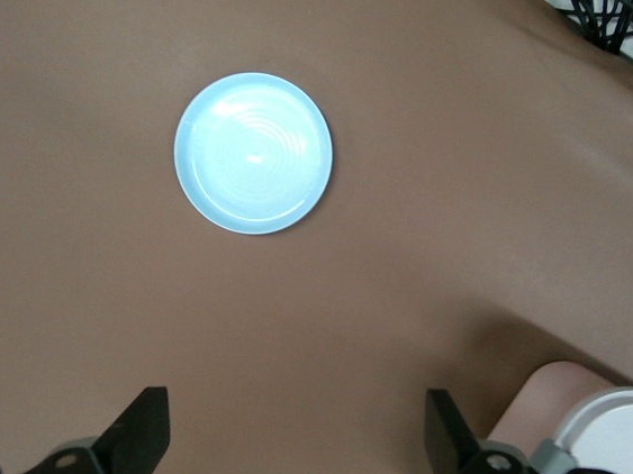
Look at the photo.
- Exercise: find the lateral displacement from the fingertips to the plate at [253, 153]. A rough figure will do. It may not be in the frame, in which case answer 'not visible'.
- 0.07m to the left
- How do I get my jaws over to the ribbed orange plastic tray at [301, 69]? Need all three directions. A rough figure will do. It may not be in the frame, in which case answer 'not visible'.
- not visible
